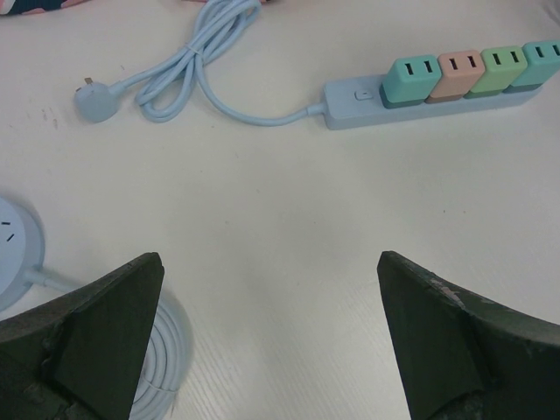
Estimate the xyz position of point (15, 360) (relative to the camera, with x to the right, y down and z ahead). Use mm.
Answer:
(-46, 26, 64)

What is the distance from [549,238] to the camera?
1.229 ft

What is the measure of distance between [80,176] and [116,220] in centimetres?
5.9

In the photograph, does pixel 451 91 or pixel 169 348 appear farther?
pixel 451 91

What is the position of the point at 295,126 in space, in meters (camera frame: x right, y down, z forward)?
(0.016, -0.086, 0.391)

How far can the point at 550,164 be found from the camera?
1.308 ft

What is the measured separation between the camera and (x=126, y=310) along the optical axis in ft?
0.367

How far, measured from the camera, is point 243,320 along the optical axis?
1.095 ft

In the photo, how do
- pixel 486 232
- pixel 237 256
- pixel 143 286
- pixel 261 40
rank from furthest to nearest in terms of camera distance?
pixel 261 40
pixel 486 232
pixel 237 256
pixel 143 286

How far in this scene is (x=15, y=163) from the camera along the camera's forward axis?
1.180 feet

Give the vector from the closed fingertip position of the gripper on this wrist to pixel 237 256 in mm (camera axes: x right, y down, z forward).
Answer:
(-35, 24, 200)

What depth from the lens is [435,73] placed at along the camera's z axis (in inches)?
13.12

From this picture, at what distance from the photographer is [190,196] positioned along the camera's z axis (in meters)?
0.362

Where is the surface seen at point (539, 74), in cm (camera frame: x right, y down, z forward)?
(24.7, -12.9, 36.0)

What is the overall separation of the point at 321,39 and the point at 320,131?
0.115 m

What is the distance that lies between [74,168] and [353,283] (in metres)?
0.288

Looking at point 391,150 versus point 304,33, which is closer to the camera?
point 391,150

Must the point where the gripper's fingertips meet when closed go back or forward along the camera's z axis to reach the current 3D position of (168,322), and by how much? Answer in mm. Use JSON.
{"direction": "forward", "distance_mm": 166}

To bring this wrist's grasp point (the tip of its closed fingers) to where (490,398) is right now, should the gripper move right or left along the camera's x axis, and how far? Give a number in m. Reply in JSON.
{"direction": "right", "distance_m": 0.045}

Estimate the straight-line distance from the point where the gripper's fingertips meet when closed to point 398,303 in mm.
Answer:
51

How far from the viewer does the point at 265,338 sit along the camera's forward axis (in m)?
0.331

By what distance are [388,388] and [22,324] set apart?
31.6cm

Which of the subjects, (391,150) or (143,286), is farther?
(391,150)

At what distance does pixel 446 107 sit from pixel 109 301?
1.243 feet

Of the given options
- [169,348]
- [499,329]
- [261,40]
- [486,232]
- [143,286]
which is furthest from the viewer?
[261,40]

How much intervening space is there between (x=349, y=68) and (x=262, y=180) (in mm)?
163

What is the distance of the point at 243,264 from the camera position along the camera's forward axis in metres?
0.348
